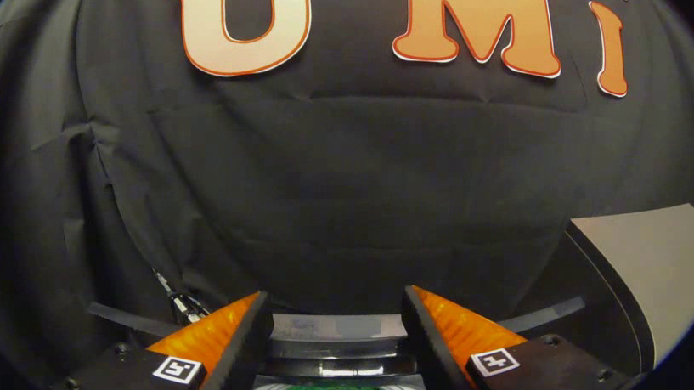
* **point (472,50) camera distance:** 391 millimeters
* **measured depth of point (267,5):** 364 millimeters
* **depth difference (point (482,247) farther than point (259,132)):** 100 millimeters
* **which farther point (313,225) or point (420,93):** point (313,225)
* **d(point (420,93), point (472,50)):** 145 millimeters
* **point (506,166) z-depth:** 505 millimeters
